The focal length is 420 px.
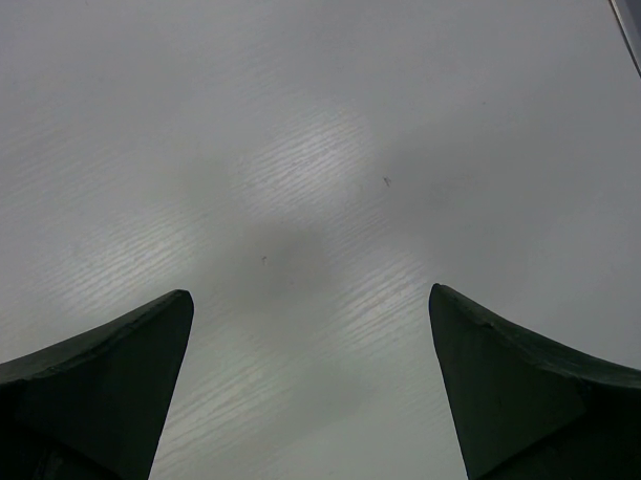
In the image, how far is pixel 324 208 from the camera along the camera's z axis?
0.26 m

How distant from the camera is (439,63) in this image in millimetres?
264

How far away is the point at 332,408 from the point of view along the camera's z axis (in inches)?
10.49

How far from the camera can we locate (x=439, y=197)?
268 mm

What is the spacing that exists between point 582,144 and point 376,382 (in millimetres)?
214

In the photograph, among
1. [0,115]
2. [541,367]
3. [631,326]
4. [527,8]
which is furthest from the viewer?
[631,326]

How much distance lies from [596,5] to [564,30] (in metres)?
0.03

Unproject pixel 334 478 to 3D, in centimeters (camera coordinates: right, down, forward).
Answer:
(0.9, 15.7, 26.9)

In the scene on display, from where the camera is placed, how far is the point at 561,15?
273 millimetres

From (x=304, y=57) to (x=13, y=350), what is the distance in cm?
24.5

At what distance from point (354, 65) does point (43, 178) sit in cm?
19.5

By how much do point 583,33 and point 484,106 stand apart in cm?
8.8

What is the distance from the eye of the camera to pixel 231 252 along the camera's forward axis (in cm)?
25.3

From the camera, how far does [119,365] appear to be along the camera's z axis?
0.10 m

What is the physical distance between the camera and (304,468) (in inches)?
10.48

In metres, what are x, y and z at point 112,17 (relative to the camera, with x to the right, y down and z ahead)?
(-0.120, -0.128, 0.238)

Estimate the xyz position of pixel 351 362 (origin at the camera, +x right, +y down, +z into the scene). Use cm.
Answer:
(2.0, 7.9, 26.6)

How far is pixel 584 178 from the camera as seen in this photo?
0.920ft

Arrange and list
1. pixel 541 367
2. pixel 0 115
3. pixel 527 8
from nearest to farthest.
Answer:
pixel 541 367, pixel 0 115, pixel 527 8

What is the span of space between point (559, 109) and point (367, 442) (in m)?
0.26

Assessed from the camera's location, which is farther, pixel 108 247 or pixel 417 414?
pixel 417 414

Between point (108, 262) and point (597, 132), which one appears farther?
point (597, 132)

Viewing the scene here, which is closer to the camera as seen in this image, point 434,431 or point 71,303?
point 71,303
